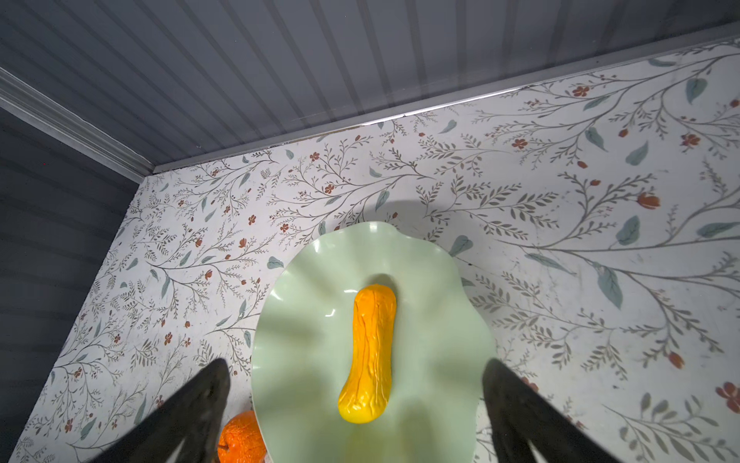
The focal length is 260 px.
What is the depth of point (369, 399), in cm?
22.9
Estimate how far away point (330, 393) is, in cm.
27.5
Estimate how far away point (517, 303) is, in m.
0.25
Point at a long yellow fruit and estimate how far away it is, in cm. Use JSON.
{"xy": [366, 391], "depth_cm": 23.1}
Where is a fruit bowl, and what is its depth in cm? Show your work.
Position in the image: (443, 343)
Opposite edges: (254, 342), (492, 342)
Size in pixels = 492 - 254 = 238 px
Real size ≈ 22.9 cm
Depth = focal length · real size / size in pixels = 260 · 22.9 / 238 = 25.0 cm
